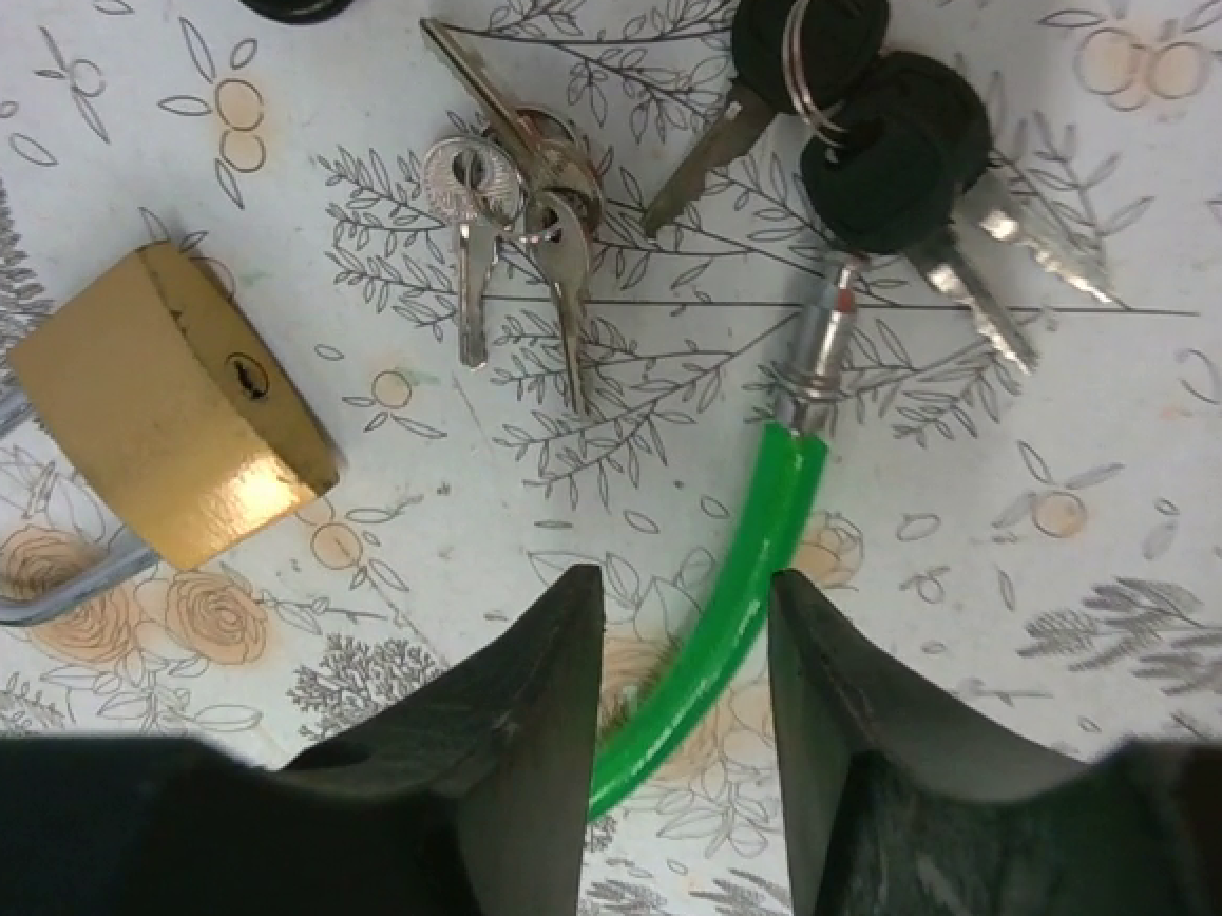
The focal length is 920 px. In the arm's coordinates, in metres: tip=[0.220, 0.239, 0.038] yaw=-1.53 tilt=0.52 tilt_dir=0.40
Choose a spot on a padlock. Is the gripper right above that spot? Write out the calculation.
Padlock: at (163, 397)
Spot straight below the gripper: (722, 502)
Gap right in the image ≈ -0.105 m
Gap up in the image ≈ 0.022 m
Image right, in the arm's axes = (cos(yaw), sin(yaw)) = (cos(-1.53), sin(-1.53)) = (0.041, -0.999)
Image up, in the arm's axes = (-sin(yaw), cos(yaw)) = (0.999, 0.041)
Move = gap right × image right + gap up × image up = -0.105 × (0.041, -0.999) + 0.022 × (0.999, 0.041) = (0.018, 0.106) m
New position = tip + move = (0.220, 0.239) + (0.018, 0.106) = (0.238, 0.345) m
Length of the move = √(0.018² + 0.106²) = 0.108 m
Lined up (within 0.02 m)? 0.108 ≥ 0.02, so no
